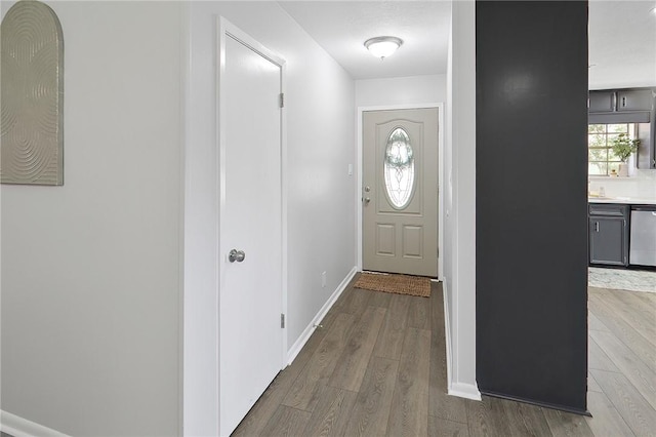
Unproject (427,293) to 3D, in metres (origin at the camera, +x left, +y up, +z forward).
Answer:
(-1.07, -0.80, 3.95)

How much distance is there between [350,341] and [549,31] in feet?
7.74

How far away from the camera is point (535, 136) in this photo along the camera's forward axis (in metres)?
2.00

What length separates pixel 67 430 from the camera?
1733 mm

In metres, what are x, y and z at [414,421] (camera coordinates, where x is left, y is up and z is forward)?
(-0.45, -1.05, 1.92)

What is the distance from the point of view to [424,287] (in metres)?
4.16

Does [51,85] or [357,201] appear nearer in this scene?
[51,85]

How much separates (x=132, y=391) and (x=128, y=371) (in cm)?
8

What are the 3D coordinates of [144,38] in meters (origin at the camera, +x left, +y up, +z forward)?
(0.74, 0.73, 1.49)

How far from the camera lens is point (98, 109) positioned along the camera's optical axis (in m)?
1.58

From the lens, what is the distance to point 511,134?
80.2 inches

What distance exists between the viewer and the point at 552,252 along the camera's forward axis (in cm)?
201

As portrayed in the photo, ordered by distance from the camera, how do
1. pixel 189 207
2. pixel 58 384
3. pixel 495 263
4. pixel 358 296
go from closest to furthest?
1. pixel 189 207
2. pixel 58 384
3. pixel 495 263
4. pixel 358 296

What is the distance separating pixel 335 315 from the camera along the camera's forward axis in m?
3.39

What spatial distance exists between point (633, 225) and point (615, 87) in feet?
6.04

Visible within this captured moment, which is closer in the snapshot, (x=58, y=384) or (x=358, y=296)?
(x=58, y=384)

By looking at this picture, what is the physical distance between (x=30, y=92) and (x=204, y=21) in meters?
0.92

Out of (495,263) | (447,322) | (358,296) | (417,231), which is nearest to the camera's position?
(495,263)

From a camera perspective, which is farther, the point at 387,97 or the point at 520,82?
the point at 387,97

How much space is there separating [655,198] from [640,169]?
17.5 inches

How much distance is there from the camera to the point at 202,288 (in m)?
1.58

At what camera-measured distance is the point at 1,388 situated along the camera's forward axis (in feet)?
6.18

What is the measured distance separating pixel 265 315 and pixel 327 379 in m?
0.58
